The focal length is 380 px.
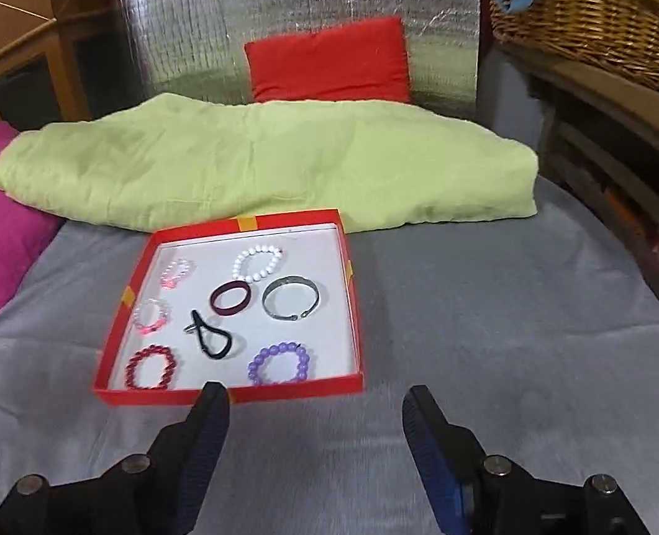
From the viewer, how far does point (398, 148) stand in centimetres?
54.1

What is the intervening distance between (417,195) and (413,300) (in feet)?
0.535

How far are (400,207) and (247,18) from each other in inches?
29.60

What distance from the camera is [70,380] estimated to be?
347 millimetres

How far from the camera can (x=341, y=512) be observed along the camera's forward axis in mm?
246

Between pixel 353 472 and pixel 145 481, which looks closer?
pixel 145 481

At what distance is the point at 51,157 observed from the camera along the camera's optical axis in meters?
0.486

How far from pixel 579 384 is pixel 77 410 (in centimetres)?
52.0

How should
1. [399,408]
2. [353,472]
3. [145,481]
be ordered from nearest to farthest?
[145,481]
[353,472]
[399,408]

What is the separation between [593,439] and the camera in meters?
0.264

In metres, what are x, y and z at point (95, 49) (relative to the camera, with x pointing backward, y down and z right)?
(-0.816, -0.644, -0.660)

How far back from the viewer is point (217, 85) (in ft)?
3.222

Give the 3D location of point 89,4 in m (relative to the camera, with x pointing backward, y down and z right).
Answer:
(-0.740, -0.778, -0.673)

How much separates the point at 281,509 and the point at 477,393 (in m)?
0.199

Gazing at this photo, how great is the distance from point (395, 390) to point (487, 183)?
324 mm

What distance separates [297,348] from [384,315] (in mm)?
102

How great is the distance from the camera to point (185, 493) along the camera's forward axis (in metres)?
0.071

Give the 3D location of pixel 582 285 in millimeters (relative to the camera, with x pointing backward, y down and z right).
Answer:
(-418, 19, 331)

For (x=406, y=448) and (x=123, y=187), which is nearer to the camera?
(x=406, y=448)

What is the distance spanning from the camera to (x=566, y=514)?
60 mm

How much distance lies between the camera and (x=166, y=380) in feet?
1.122

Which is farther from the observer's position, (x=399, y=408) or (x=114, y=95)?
(x=114, y=95)

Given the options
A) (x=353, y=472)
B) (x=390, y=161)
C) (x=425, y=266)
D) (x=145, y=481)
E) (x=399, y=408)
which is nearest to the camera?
(x=145, y=481)
